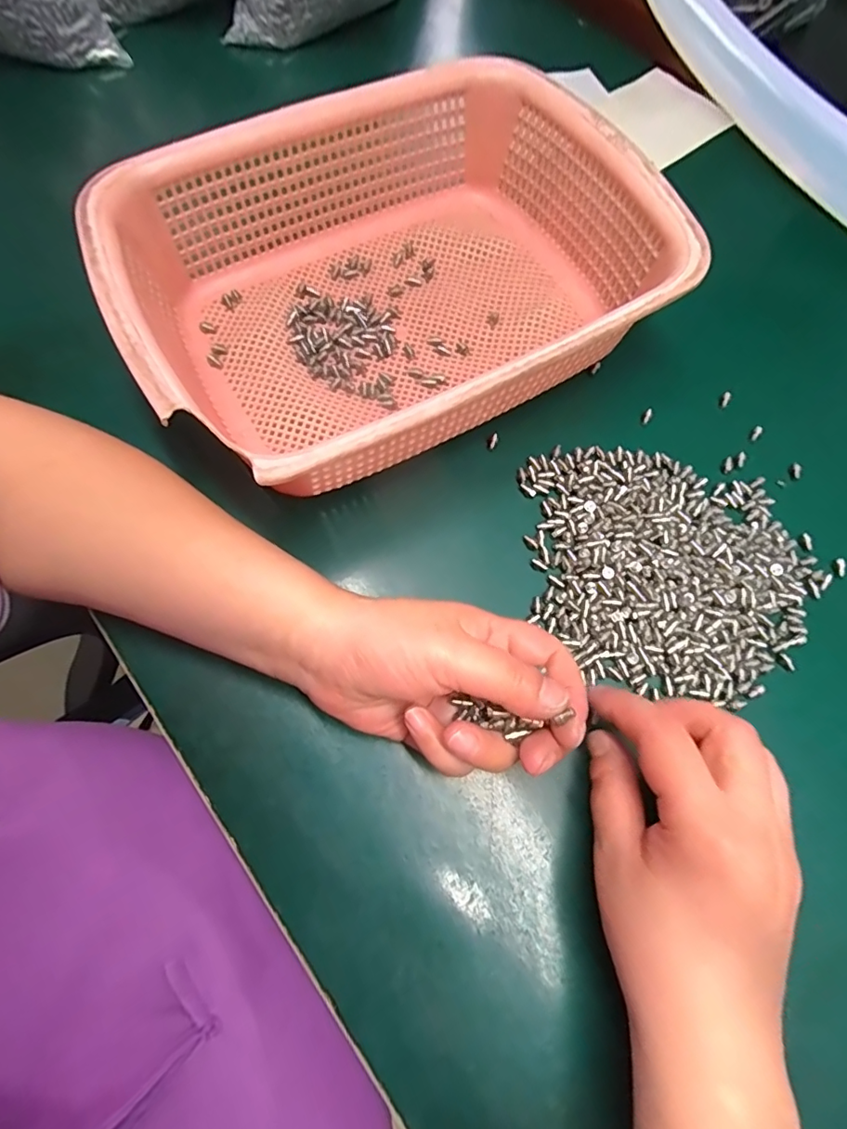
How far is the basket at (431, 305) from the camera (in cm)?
30.3
